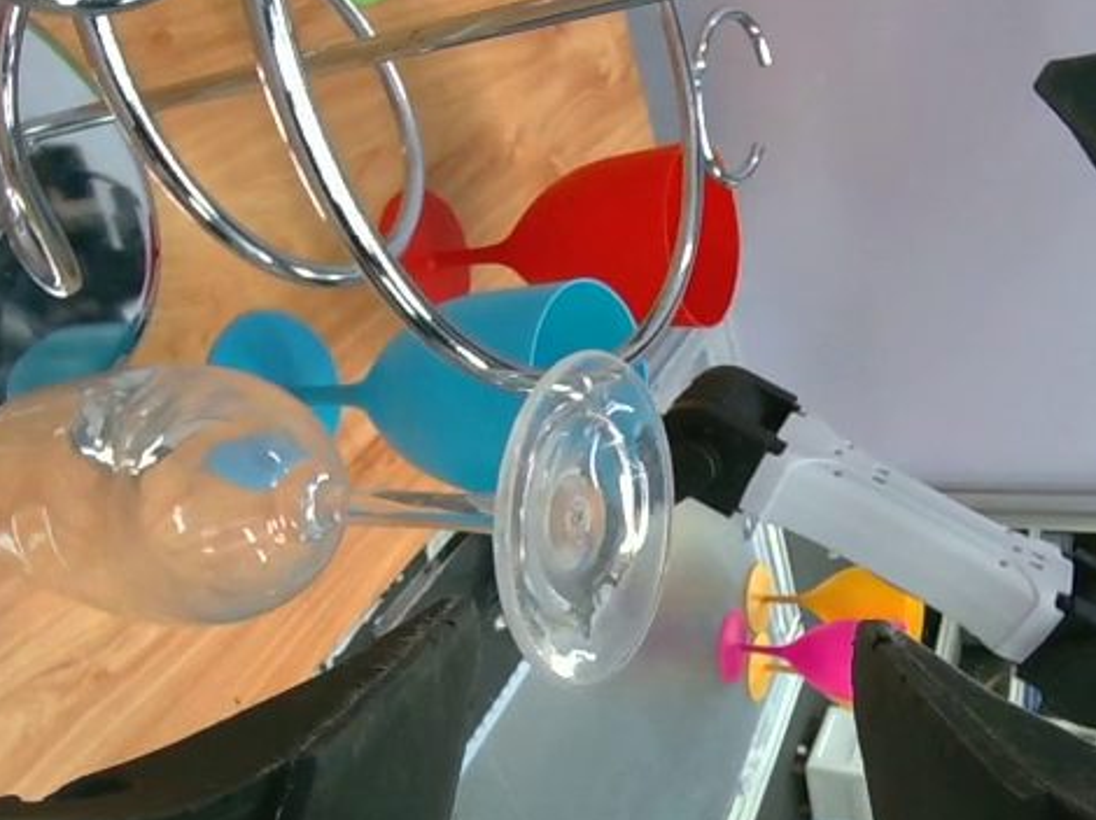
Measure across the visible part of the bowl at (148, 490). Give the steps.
True size ≈ 6.2 cm
Edge pixels: (152, 366), (152, 620)
Apparent size = 620 − 366 = 254 px
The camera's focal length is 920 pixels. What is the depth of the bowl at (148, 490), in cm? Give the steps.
Distance from the camera = focal length × true size ÷ apparent size = 920 × 6.2 ÷ 254 = 22.5 cm
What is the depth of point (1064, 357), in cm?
78.2
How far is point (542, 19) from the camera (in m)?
0.180
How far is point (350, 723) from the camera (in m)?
0.090
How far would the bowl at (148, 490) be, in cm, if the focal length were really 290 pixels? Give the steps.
Distance from the camera = focal length × true size ÷ apparent size = 290 × 6.2 ÷ 254 = 7.1 cm
